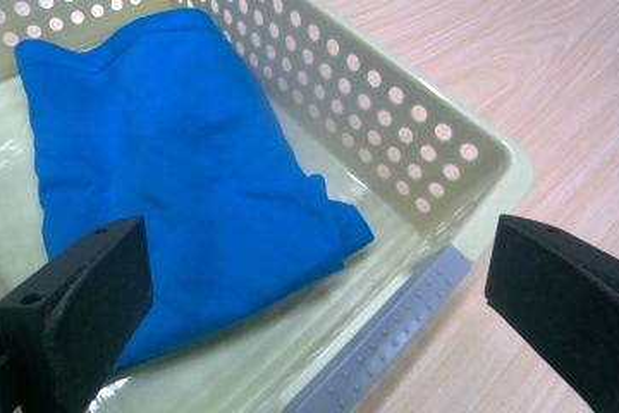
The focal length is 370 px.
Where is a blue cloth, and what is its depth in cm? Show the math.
Pixel: (162, 148)
Edge pixels: (43, 226), (270, 110)
Apparent span = sqrt((270 - 43)^2 + (226 - 110)^2) = 255 px
Physical span ≈ 14.6 cm
Depth = focal length * physical span / apparent span = 370 * 14.6 / 255 = 21.2 cm
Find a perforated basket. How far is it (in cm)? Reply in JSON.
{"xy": [413, 159], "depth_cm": 20.1}
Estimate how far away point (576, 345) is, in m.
0.069
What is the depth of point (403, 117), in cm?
19.3
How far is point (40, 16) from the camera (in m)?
0.245
